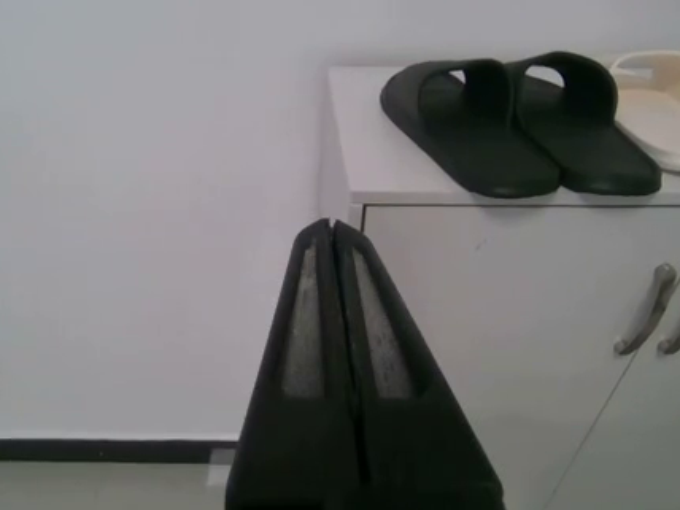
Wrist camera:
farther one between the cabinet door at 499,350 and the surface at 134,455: The surface at 134,455.
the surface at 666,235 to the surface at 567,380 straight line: 131 mm.
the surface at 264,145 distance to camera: 516 mm.
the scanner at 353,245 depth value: Not in frame.
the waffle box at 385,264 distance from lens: Not in this picture.
